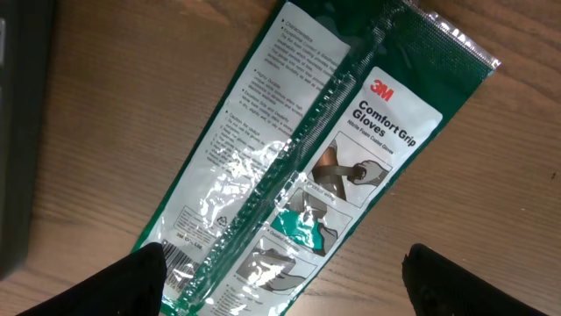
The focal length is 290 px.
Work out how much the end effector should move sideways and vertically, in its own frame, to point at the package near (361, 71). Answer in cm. 5.0cm to the right, 4.3cm up
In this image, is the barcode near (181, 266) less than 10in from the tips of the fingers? yes
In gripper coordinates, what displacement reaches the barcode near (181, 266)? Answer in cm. 7.9cm to the left, 10.3cm down, 9.3cm forward
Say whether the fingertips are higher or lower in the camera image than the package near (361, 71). lower
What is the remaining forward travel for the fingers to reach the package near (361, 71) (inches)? 4.5in
